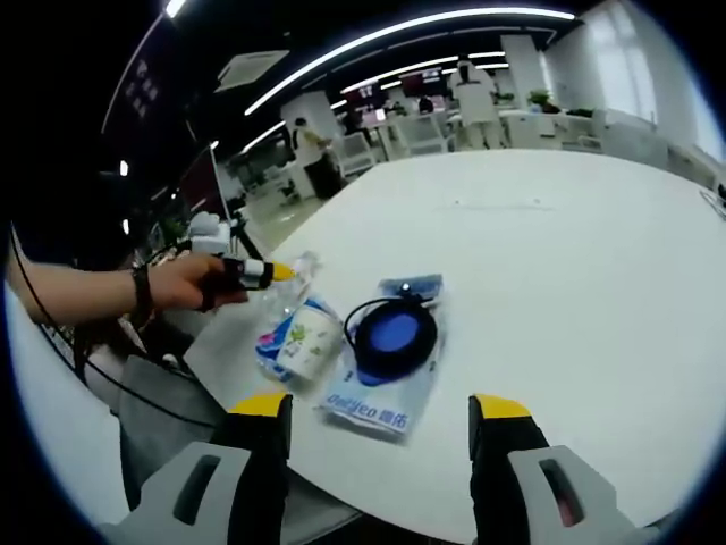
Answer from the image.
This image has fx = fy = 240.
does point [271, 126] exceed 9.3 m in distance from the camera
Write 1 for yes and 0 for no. 0
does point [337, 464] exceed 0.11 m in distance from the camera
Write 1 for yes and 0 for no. 1
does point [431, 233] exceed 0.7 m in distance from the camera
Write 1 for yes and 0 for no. 0
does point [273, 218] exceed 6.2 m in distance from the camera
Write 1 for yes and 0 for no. 0
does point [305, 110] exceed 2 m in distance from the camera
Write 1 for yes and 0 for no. 1
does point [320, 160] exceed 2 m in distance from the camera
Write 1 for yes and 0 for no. 1
